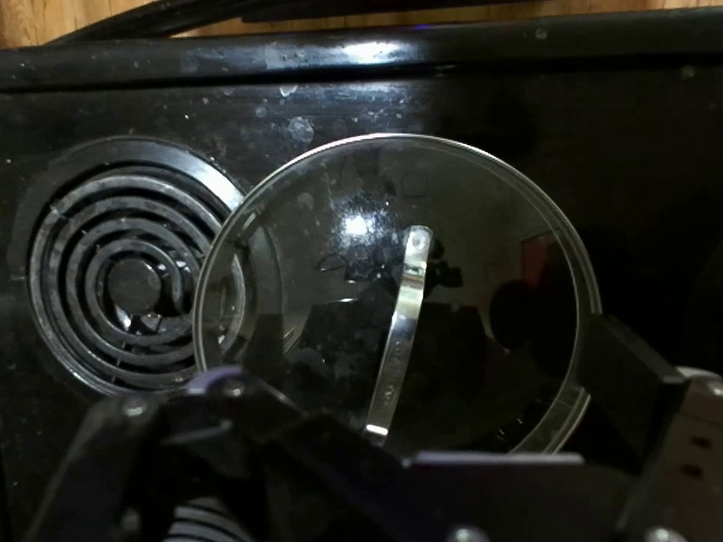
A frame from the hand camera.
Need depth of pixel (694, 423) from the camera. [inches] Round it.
4
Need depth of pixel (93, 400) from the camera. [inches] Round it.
14
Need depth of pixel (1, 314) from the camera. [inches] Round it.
14
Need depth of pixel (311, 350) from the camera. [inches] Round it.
14
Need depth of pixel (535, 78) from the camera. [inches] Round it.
12
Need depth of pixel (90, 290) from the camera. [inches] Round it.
14
